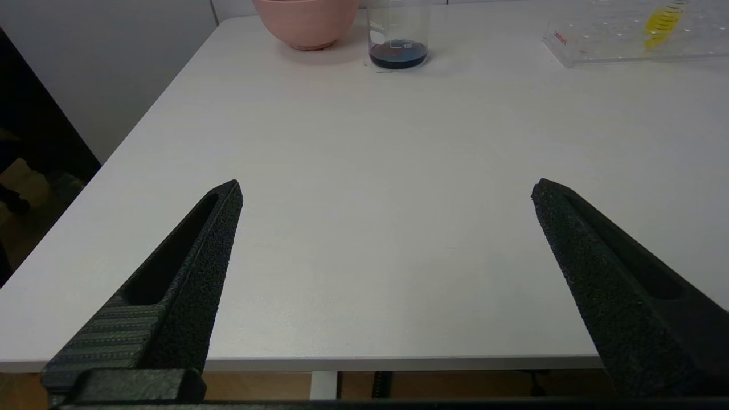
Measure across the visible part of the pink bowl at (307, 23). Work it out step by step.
Real size ≈ 11.5 cm
Edge pixels: (265, 25), (351, 25)
Apparent size = 351 - 265 = 86 px
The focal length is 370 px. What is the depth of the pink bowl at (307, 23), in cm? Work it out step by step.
Distance from the camera = focal length · real size / apparent size = 370 · 11.5 / 86 = 49.5 cm
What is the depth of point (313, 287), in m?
0.245
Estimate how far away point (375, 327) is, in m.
0.223
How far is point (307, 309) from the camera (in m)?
0.234
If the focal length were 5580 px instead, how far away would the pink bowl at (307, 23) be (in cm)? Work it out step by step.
Distance from the camera = focal length · real size / apparent size = 5580 · 11.5 / 86 = 746.2 cm
